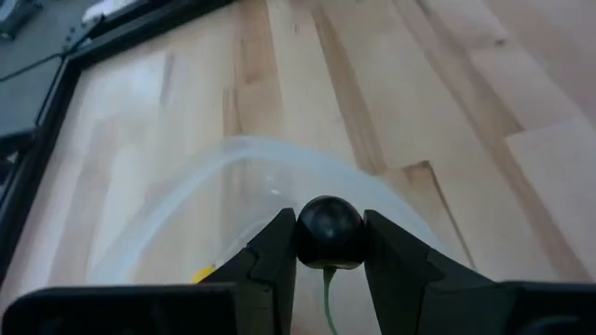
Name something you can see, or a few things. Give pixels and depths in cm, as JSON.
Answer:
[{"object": "dark round berry", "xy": [328, 231], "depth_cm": 9.1}]

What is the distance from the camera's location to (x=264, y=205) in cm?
20.8

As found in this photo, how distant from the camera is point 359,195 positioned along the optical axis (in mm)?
190

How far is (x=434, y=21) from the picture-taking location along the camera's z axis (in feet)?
0.796

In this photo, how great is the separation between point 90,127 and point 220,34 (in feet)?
0.579

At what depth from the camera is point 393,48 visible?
0.243m

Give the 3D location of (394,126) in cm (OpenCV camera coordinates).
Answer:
(6.5, -3.1, 20.7)

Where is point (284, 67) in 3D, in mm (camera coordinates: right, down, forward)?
(-14, -94, 275)

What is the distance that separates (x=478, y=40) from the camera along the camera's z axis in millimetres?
220

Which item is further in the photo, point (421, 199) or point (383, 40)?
point (383, 40)

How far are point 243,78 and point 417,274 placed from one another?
0.857 feet

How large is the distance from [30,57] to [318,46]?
3.521 metres

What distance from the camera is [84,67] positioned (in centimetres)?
40.2

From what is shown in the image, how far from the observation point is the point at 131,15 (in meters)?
0.407

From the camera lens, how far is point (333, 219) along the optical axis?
0.092m

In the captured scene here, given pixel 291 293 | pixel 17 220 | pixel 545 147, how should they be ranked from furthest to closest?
pixel 17 220
pixel 545 147
pixel 291 293

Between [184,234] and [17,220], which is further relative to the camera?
[17,220]

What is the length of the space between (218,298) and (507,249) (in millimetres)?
164
